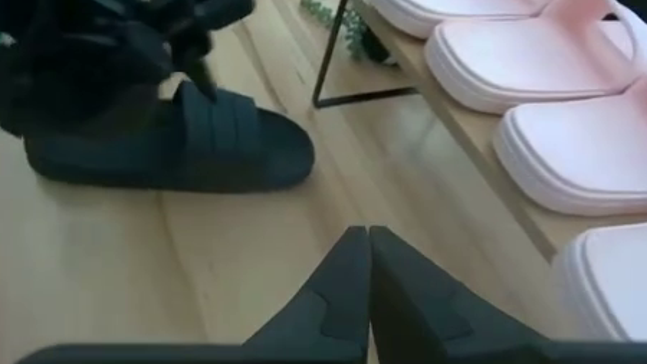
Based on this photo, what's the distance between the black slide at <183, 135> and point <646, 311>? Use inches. 13 inches
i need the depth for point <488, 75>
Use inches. 12 inches
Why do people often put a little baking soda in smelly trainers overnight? Baking soda helps absorb moisture and neutralise the acids that cause bad smells.
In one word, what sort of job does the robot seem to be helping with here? Tidying
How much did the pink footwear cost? I can't tell the price of the pink footwear from a photo.
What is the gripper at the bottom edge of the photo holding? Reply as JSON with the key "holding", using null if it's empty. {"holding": null}
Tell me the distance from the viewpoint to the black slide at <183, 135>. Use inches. 15 inches
